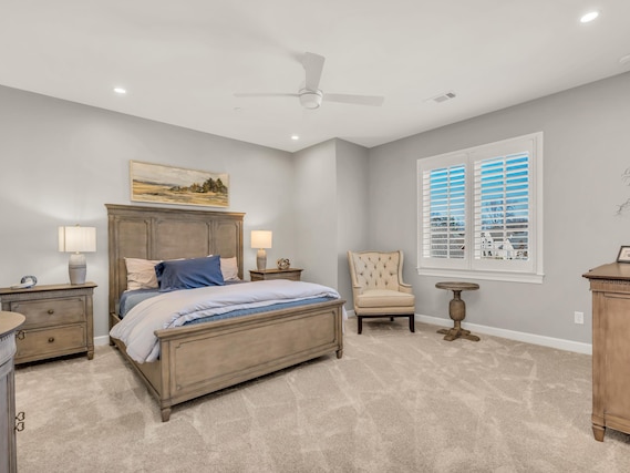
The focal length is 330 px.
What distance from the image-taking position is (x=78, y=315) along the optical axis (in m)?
3.55

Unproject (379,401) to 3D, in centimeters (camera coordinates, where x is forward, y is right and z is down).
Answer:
(251, 50, 127)

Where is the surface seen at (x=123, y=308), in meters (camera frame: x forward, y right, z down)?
(3.74, -2.11, 0.80)

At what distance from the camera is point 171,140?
467cm

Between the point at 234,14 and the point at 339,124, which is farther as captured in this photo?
the point at 339,124

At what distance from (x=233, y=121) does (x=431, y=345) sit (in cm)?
382

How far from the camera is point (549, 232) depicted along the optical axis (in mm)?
3625

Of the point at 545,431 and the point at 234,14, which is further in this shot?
the point at 234,14

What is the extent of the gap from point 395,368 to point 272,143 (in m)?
3.94

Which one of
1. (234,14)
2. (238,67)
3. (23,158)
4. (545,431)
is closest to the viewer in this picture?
(545,431)

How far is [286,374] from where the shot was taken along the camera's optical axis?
306 centimetres

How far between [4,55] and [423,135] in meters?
4.75

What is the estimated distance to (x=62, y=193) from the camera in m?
3.89

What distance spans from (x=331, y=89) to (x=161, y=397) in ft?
10.5

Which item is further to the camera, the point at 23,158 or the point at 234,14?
the point at 23,158

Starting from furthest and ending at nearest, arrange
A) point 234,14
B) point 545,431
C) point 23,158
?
point 23,158 > point 234,14 > point 545,431

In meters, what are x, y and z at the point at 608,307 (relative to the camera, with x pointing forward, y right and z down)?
(1.92, 1.78, 0.43)

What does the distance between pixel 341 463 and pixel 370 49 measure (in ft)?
10.0

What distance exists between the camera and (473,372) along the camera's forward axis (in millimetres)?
2991

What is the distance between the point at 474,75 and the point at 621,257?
211 centimetres

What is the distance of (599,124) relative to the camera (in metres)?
3.29

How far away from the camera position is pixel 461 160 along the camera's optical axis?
4435 mm

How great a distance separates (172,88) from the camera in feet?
11.7
